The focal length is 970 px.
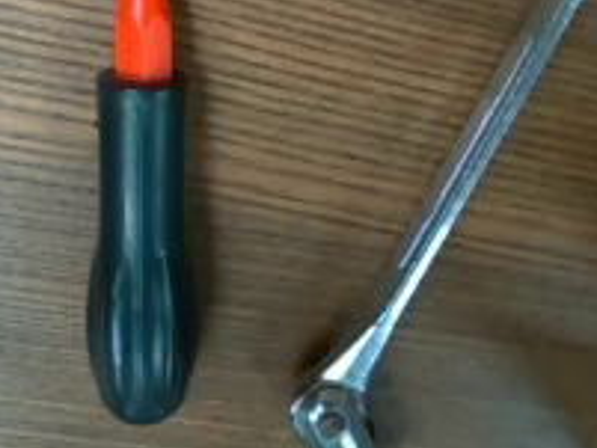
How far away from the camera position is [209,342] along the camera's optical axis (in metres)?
0.219

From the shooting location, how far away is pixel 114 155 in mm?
181

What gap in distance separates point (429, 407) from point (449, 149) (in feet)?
0.212

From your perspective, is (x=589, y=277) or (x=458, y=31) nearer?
(x=458, y=31)

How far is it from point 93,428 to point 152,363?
1.51 inches

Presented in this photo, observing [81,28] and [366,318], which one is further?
[366,318]

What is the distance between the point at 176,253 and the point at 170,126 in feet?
0.089

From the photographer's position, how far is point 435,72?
7.81 inches

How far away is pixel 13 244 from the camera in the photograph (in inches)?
7.95

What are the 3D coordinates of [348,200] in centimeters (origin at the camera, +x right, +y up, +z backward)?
(1.0, 0.5, -20.8)

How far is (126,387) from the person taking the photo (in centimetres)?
19.9

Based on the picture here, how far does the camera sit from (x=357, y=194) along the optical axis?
0.208 m

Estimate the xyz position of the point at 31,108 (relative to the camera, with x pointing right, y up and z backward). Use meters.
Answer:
(-0.054, 0.023, -0.190)

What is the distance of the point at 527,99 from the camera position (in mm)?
199

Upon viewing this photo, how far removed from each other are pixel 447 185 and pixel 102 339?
0.256 feet

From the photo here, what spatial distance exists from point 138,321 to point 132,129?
40 millimetres

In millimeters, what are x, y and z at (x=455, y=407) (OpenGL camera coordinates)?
(36, -42, -235)

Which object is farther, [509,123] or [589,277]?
[589,277]

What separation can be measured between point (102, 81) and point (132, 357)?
5.7 cm

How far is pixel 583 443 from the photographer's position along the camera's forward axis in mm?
244

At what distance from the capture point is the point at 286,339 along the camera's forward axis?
0.221m
